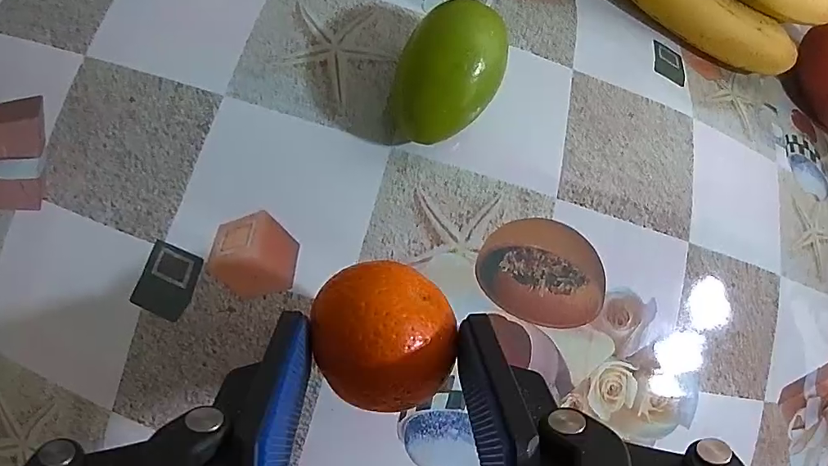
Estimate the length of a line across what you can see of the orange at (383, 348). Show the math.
True span ~ 3.6 cm
Edge pixels: (383, 261), (383, 410)
Span in the image = 410 - 261 = 149 px
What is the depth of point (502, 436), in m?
0.073
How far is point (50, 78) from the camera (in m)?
0.177
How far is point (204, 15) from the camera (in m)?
0.192
